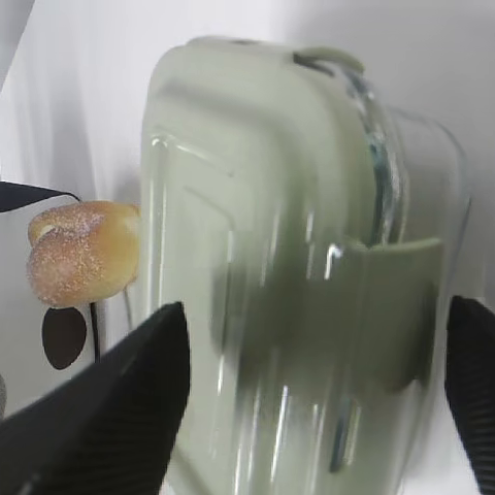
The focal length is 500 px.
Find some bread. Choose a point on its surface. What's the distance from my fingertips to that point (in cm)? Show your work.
Where the fingertips would meet: pixel (316, 334), depth ≈ 12.1 cm
Bread: pixel (86, 242), depth ≈ 29.9 cm
Forward = object depth − fingertip depth = 29.9 − 12.1 = 17.8 cm
Right of the fingertips ≈ -13.7 cm
Down from the fingertips ≈ -1.7 cm
Distance = √(forward² + right² + down²) = √(17.8² + (-13.7)² + (-1.7)²) = 22.5 cm
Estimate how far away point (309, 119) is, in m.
0.100
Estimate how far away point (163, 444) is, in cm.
10.3
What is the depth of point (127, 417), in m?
0.085
